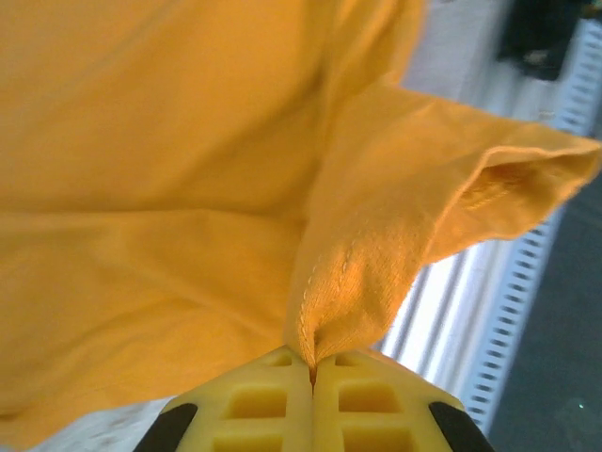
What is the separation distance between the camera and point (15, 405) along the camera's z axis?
24.2cm

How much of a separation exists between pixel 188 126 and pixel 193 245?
0.084 metres

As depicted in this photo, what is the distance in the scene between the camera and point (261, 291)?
0.274 m

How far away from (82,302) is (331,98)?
0.751 feet

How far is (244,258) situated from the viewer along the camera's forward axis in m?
0.272

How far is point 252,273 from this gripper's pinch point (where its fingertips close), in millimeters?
185

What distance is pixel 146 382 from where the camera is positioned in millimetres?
264

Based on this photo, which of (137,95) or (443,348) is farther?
(443,348)

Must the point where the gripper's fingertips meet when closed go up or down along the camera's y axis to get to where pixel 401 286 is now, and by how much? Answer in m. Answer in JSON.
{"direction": "up", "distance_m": 0.022}

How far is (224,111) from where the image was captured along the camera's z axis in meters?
0.266

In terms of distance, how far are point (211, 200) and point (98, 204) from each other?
0.075 m

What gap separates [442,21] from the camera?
30.8 cm

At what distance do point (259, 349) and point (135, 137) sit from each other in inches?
7.01

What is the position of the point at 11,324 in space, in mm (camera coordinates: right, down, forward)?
(-196, 65, 243)

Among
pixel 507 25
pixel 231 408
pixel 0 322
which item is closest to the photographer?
pixel 231 408

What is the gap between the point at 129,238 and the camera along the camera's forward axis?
0.254 meters

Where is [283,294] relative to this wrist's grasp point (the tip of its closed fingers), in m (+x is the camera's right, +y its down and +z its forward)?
(-0.018, 0.016, 0.184)

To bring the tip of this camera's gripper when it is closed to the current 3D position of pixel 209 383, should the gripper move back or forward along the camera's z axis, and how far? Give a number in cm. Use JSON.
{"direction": "back", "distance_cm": 2.3}

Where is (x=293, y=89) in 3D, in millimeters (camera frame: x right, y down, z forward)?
(-9, -103, 277)

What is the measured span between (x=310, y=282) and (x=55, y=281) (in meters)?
0.240

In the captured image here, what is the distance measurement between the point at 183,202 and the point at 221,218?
0.095 feet

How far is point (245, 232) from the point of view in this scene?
27.3cm

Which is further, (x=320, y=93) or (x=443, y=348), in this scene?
(x=443, y=348)

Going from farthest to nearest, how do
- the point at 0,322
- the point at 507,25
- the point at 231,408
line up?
the point at 507,25 > the point at 0,322 > the point at 231,408

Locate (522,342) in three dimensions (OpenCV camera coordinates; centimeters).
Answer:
(20.5, 10.9, 34.5)

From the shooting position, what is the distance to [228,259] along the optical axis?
0.270m

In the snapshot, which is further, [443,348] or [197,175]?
[443,348]
